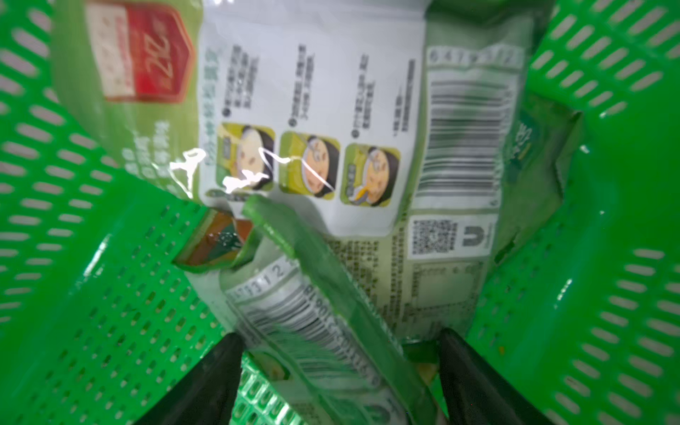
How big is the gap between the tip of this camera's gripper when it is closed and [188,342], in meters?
0.086

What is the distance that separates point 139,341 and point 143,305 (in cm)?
1.7

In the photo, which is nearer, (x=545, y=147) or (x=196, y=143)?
(x=196, y=143)

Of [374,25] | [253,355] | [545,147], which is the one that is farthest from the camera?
[545,147]

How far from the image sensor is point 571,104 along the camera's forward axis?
121 millimetres

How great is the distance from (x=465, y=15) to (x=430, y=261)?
0.208ft

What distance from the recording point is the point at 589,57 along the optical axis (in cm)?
10.9

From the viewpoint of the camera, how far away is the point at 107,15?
61mm

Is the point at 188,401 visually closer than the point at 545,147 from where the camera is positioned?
Yes

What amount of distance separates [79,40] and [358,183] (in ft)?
0.271

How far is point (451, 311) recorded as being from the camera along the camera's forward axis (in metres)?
0.082

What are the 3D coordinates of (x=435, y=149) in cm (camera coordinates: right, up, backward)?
(2.8, 1.5, -6.8)

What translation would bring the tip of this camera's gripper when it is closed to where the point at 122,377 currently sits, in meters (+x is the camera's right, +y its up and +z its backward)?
(-0.114, -0.033, -0.030)

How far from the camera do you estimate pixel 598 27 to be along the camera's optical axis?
10.2 cm

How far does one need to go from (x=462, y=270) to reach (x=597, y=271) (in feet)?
0.340

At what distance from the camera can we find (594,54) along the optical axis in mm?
108

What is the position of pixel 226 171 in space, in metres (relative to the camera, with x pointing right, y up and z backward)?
(-0.031, 0.009, -0.066)

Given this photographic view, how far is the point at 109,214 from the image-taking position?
13.5 centimetres

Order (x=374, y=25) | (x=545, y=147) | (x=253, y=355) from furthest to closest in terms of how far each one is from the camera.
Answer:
(x=545, y=147) > (x=253, y=355) > (x=374, y=25)

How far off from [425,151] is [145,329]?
0.160 metres

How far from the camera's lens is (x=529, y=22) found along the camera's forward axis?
2.53 inches

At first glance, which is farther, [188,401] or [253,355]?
[253,355]

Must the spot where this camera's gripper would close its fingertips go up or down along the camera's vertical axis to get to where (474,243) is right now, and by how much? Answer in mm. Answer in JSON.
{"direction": "up", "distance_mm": 40}

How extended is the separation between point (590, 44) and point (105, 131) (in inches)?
7.48

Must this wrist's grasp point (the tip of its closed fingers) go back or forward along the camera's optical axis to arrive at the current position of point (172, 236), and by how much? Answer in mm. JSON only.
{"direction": "forward", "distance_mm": 36}

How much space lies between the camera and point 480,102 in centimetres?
6.7

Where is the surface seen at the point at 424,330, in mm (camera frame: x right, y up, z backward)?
(31, -41, -84)
